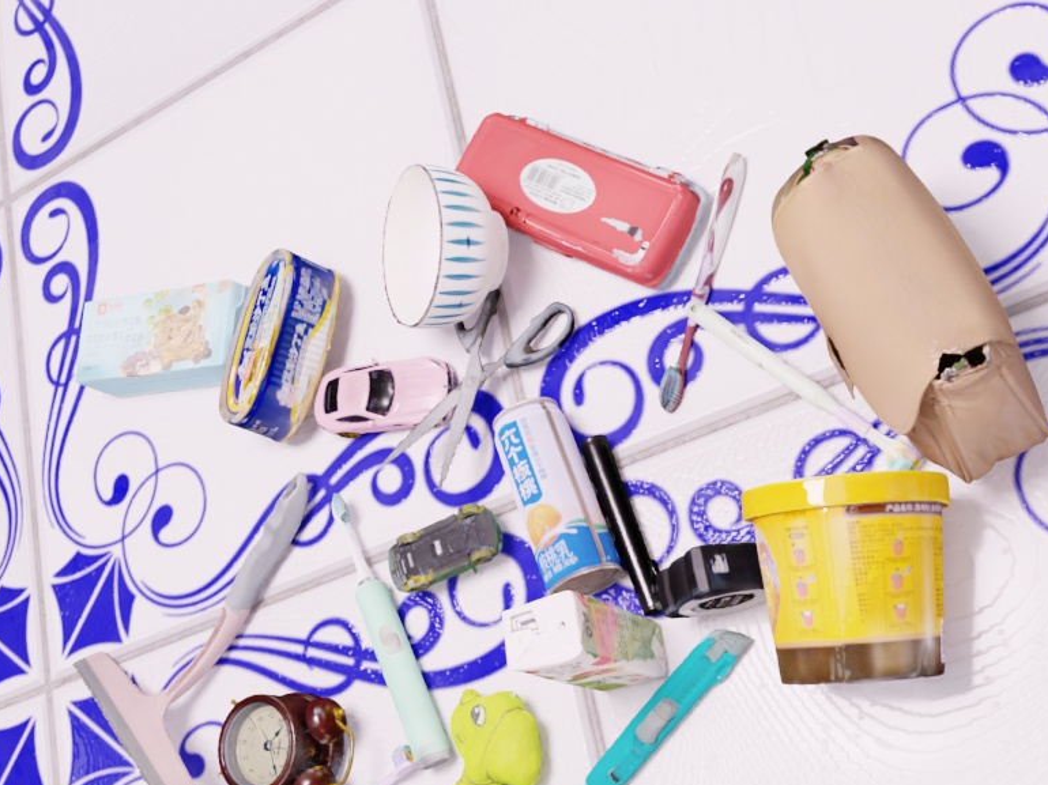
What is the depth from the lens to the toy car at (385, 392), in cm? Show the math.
Edges: (313, 406), (454, 388)
Actual span across the view: about 10.9 cm
Span in pixels = sqrt((454 - 313)^2 + (406 - 388)^2) = 142 px
Focal length: about 1250 px
Depth = focal length * actual span / span in pixels = 1250 * 10.9 / 142 = 96.0 cm
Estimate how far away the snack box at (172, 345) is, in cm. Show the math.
Edges: (77, 348), (234, 331)
Actual span across the view: about 13.4 cm
Span in pixels = sqrt((234 - 77)^2 + (348 - 331)^2) = 158 px
Depth = focal length * actual span / span in pixels = 1250 * 13.4 / 158 = 106.0 cm
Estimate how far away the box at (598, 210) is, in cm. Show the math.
Edges: (464, 149), (694, 239)
Actual span across the view: about 18.0 cm
Span in pixels = sqrt((694 - 464)^2 + (239 - 149)^2) = 247 px
Depth = focal length * actual span / span in pixels = 1250 * 18.0 / 247 = 91.1 cm
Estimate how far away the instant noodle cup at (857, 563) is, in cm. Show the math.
Edges: (845, 474), (845, 682)
Actual span across the view: about 12.0 cm
Span in pixels = 682 - 474 = 208 px
Depth = focal length * actual span / span in pixels = 1250 * 12.0 / 208 = 72.1 cm
